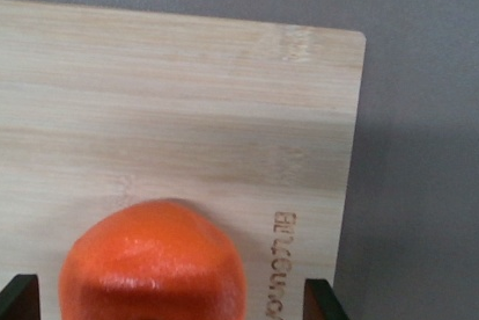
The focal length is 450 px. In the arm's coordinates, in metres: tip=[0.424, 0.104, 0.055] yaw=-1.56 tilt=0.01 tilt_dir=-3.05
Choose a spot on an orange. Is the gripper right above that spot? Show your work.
Orange: pixel (152, 285)
Spot straight below the gripper: (172, 303)
Error right in the image ≈ -0.007 m
Error up in the image ≈ 0.010 m
Image right, in the arm's axes = (cos(yaw), sin(yaw)) = (cos(-1.56), sin(-1.56)) = (0.011, -1.000)
Image up, in the arm's axes = (-sin(yaw), cos(yaw)) = (1.000, 0.011)
Move = error right × image right + error up × image up = -0.007 × (0.011, -1.000) + 0.010 × (1.000, 0.011) = (0.010, 0.007) m
New position = tip + move = (0.424, 0.104) + (0.010, 0.007) = (0.434, 0.111) m
Distance to move = √(0.010² + 0.007²) = 0.012 m
Lined up (within 0.02 m)? 0.012 < 0.02, so yes
